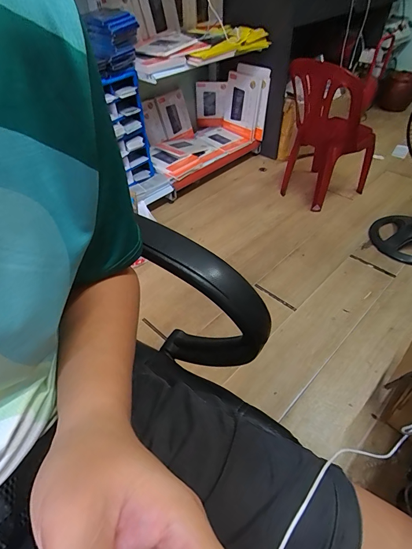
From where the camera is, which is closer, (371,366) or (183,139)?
(371,366)

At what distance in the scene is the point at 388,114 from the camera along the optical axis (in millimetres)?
2242

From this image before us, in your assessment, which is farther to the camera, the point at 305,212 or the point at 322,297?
the point at 305,212

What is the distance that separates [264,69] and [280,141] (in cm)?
37.9

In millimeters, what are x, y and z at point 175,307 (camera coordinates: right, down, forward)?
(-111, 122, 1221)

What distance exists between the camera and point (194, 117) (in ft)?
6.657

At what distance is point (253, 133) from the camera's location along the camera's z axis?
194.5 centimetres

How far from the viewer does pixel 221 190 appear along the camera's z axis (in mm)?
1774

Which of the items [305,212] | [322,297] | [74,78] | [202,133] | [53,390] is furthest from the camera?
[202,133]

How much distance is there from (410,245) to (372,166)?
0.807 metres

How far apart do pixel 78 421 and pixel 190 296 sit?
1.005 metres

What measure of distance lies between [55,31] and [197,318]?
3.501 feet

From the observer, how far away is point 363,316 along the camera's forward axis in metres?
1.159

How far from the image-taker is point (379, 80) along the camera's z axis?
2.335 metres

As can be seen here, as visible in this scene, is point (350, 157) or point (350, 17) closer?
point (350, 157)

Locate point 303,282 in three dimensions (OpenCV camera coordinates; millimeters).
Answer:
(376, 32, 1285)

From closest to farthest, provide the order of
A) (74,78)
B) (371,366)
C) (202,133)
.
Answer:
(74,78)
(371,366)
(202,133)

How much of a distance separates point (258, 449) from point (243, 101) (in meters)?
1.957

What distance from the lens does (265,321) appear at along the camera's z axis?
0.429 meters

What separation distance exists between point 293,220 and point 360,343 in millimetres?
694

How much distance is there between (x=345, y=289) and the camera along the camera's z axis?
124.3cm

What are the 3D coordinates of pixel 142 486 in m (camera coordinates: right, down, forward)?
(-0.030, 0.100, 0.157)

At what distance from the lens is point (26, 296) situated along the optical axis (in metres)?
0.204
